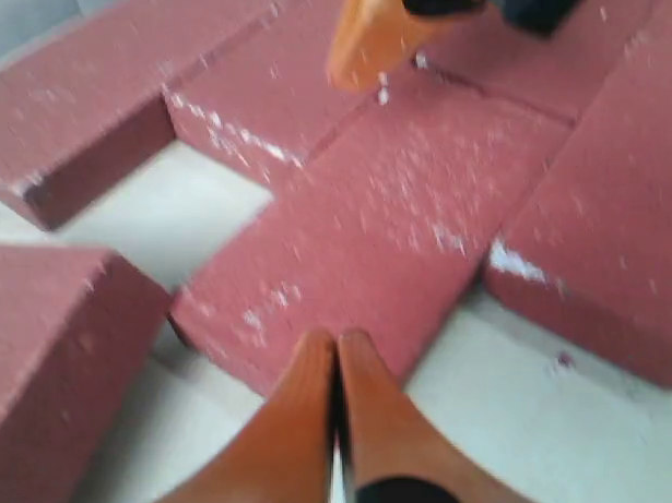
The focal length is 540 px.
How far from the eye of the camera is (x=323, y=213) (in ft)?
0.995

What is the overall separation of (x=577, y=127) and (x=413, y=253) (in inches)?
5.42

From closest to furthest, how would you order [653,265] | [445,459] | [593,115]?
[445,459]
[653,265]
[593,115]

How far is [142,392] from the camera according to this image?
0.297m

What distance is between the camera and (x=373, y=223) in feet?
0.981

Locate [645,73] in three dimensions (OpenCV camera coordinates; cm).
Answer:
(20.5, -11.8, 35.8)

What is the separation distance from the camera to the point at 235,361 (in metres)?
0.265

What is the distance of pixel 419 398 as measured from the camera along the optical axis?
11.60 inches

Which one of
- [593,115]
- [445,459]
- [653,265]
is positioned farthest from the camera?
[593,115]

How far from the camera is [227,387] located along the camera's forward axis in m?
0.299

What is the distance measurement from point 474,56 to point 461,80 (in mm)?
27

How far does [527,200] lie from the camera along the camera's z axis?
11.80 inches

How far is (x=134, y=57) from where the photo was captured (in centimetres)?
38.8

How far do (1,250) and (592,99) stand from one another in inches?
13.88

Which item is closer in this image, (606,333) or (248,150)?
(606,333)

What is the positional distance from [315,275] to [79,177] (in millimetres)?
171

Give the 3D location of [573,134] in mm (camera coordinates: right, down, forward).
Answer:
(143, -71, 326)

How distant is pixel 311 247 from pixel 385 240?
0.040 metres

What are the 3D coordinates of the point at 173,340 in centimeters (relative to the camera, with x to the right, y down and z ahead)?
(-9.4, 5.2, 31.3)

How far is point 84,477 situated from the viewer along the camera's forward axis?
0.273 meters

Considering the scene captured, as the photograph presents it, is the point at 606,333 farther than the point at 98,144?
No

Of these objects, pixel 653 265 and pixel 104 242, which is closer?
pixel 653 265

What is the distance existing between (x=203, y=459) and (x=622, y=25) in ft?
1.334
